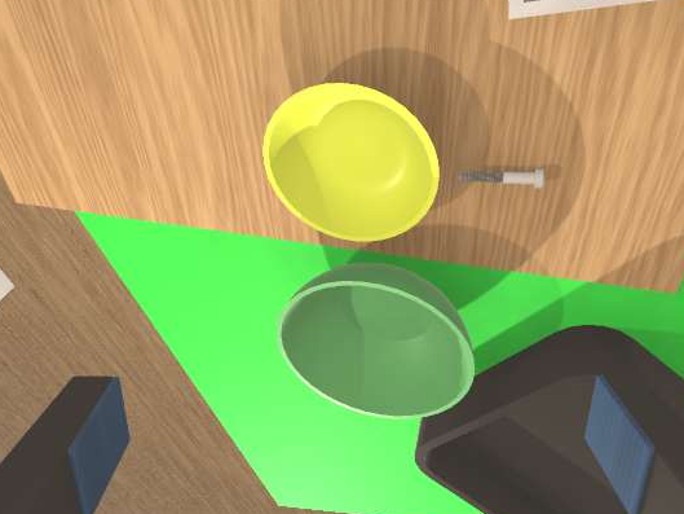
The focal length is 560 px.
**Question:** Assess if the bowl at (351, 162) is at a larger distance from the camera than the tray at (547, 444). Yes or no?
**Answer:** No

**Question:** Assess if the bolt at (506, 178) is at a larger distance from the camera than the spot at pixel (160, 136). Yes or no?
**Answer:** No

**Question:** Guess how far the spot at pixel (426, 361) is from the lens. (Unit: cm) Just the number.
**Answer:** 35.6

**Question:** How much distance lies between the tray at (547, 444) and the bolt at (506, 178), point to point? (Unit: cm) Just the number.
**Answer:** 22.8

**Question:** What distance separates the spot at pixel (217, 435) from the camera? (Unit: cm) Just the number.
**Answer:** 236.1

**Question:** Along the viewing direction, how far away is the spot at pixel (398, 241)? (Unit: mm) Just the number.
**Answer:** 321

